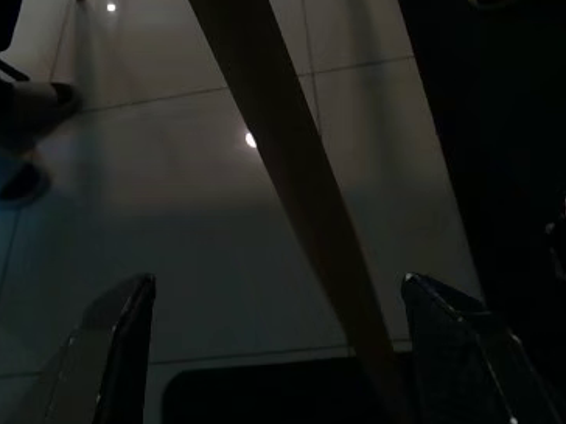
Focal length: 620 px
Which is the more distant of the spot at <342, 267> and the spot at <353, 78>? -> The spot at <353, 78>
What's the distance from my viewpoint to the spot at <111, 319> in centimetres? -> Roughly 8.9cm
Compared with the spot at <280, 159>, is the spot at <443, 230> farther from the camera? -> Yes
